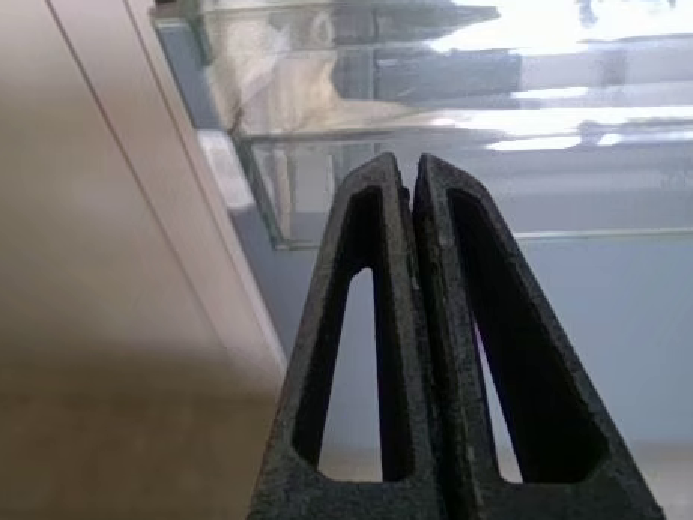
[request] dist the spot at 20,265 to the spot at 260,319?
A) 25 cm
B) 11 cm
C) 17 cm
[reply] A) 25 cm
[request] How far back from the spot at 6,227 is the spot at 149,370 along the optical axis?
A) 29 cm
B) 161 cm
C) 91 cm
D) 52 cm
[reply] A) 29 cm
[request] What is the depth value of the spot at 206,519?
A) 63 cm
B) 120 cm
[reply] B) 120 cm
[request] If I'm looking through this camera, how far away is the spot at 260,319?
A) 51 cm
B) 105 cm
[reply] B) 105 cm
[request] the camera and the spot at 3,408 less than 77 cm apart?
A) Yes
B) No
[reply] B) No
